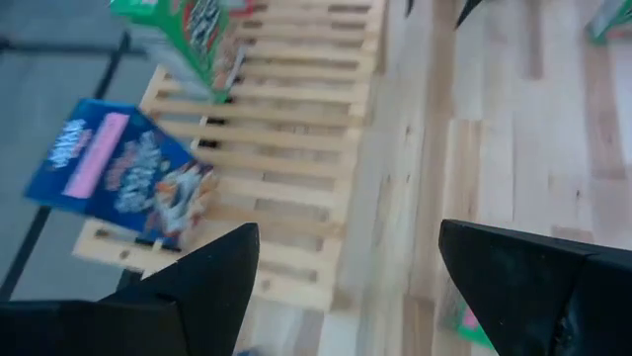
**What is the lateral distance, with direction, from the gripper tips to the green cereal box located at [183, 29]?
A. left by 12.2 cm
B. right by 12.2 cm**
A.

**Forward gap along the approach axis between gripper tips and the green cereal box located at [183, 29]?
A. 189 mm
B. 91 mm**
A.

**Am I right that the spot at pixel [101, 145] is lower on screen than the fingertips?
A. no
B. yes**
A.

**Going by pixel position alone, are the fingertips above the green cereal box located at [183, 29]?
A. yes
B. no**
B.

